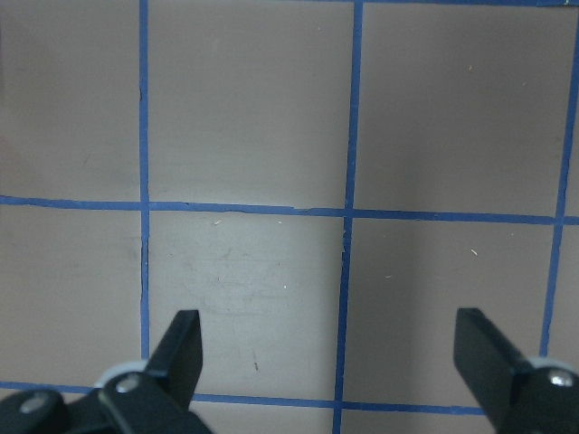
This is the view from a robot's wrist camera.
### Depth reading at the surface at x=113, y=156 in cm?
Around 49.4 cm.

### Depth reading at the surface at x=122, y=383 in cm?
Around 9.8 cm.

### Depth reading at the surface at x=275, y=70 in cm?
Around 47.6 cm.

